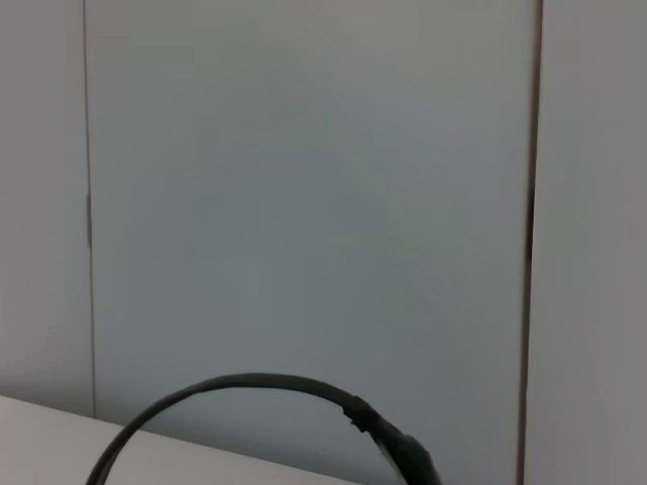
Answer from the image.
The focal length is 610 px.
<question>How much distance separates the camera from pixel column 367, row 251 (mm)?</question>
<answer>It's about 445 mm away.</answer>
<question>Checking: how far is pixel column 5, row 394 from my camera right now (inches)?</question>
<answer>Close to 24.8 in.</answer>
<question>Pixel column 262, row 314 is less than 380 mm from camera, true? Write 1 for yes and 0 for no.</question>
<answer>0</answer>
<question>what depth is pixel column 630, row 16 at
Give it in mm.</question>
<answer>Pixel column 630, row 16 sits about 355 mm away.</answer>
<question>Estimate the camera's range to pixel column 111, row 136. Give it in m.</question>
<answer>About 0.542 m.</answer>
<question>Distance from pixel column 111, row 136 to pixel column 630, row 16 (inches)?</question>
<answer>Straight line: 16.2 in.</answer>
